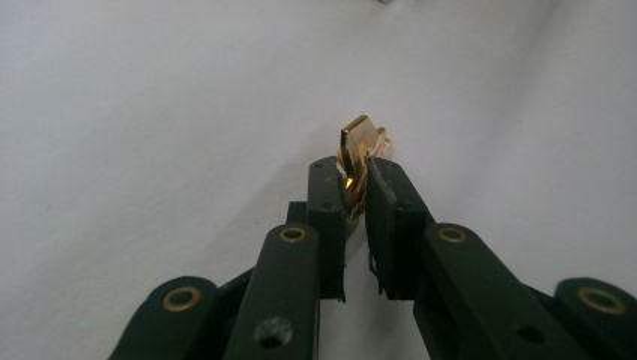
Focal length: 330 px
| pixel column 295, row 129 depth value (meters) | 0.128 |
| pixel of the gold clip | column 361, row 140 |
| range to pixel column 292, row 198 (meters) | 0.117 |
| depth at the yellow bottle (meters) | Not in view. |
